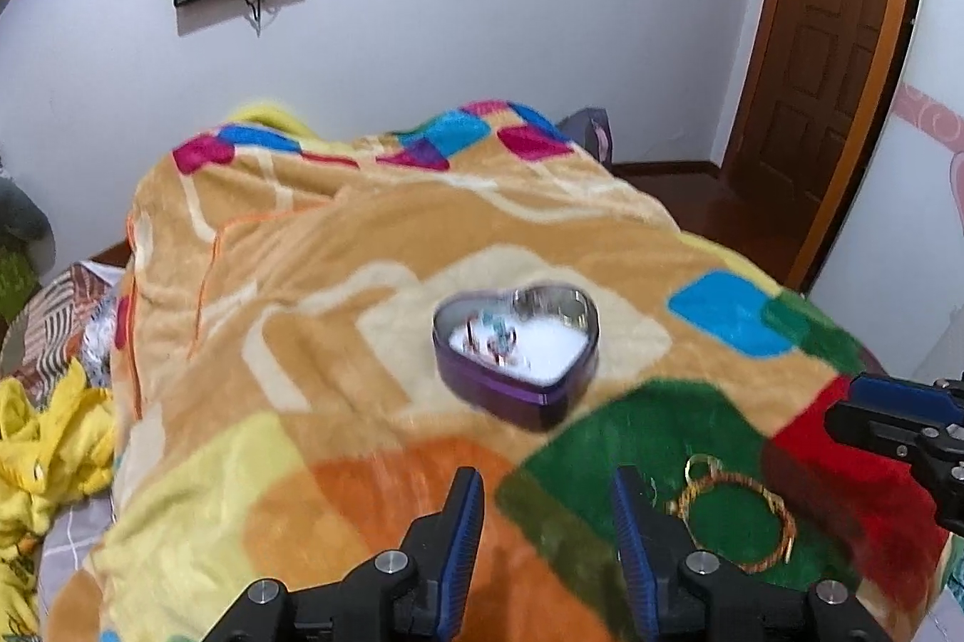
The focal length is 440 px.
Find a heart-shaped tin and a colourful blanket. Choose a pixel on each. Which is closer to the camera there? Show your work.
Heart-shaped tin: pixel (518, 355), depth ≈ 25.0 cm
Colourful blanket: pixel (291, 422), depth ≈ 18.5 cm
Depths: 18.5 < 25.0
Closer to the camera: colourful blanket
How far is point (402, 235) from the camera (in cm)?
32.9
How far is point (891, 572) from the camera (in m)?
0.173
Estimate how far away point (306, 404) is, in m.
0.220
